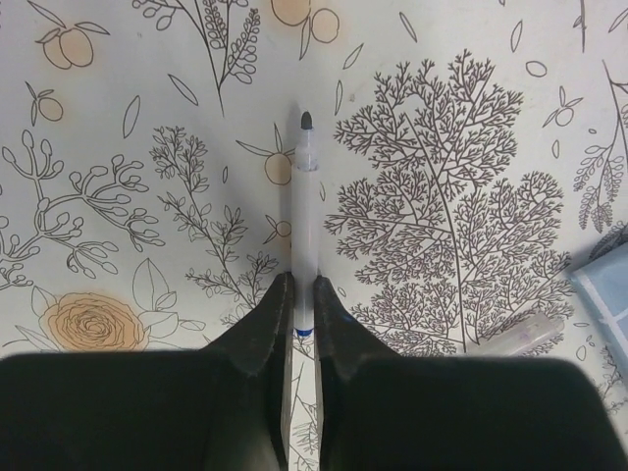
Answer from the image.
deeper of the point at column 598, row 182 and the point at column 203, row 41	The point at column 598, row 182.
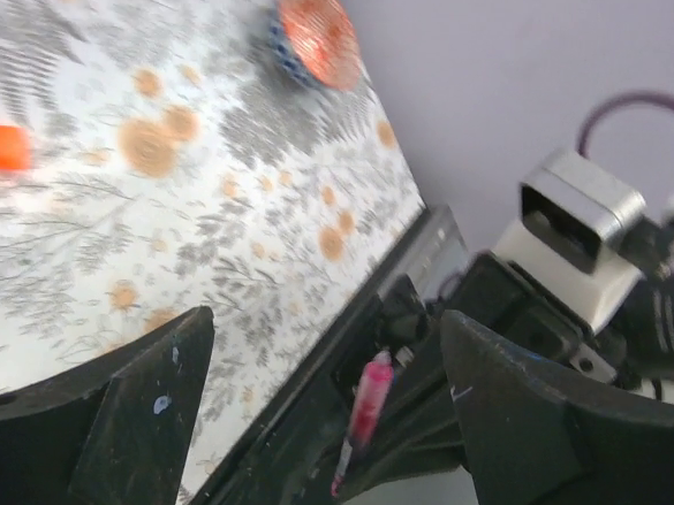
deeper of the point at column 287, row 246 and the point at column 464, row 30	The point at column 464, row 30.
